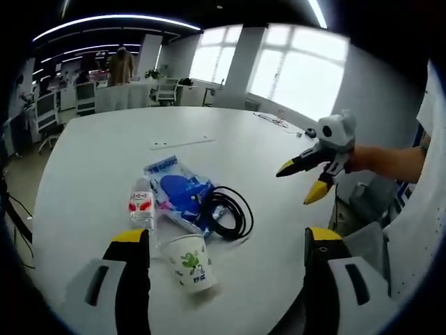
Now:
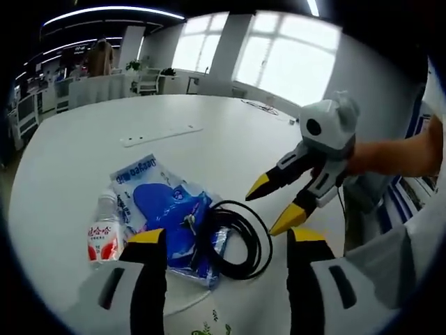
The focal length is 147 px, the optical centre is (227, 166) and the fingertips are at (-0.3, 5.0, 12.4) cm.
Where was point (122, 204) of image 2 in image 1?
[153, 187]
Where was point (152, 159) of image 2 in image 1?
[174, 159]
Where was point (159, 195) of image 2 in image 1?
[179, 182]
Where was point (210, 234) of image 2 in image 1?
[209, 208]
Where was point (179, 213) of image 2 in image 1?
[191, 193]
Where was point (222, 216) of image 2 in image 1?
[218, 197]
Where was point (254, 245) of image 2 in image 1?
[240, 218]
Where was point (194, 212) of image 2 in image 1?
[201, 193]
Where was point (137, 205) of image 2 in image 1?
[163, 188]
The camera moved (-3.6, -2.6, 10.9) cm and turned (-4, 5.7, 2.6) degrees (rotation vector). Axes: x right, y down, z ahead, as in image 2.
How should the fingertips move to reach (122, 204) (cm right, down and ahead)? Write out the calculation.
Same point in image 1: (153, 187)
Lens distortion: too large to triangulate
Depth by eye ≈ 18.7 cm
Right of the camera ≈ -16.7 cm
Down from the camera ≈ 6.2 cm
From the fingertips = (right, down, depth) - fingertips = (-16.7, 6.2, 18.7) - (-0.3, 5.0, 12.4) = (-16.4, 1.2, 6.3) cm
Would closing now pinch that exact spot? no
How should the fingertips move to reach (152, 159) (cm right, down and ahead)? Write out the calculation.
Same point in image 1: (174, 159)
Lens distortion: small
Without the rotation = (174, 159) rotated by (4, -5.7, -2.6) degrees = (156, 151)
Disparity in y = 151 - 159 = -8 px, too small to triangulate
Depth by eye ≈ 27.1 cm
Right of the camera ≈ -15.2 cm
Down from the camera ≈ -1.4 cm
From the fingertips = (right, down, depth) - fingertips = (-15.2, -1.4, 27.1) - (-0.3, 5.0, 12.4) = (-14.9, -6.4, 14.7) cm
Would closing now pinch that exact spot? no
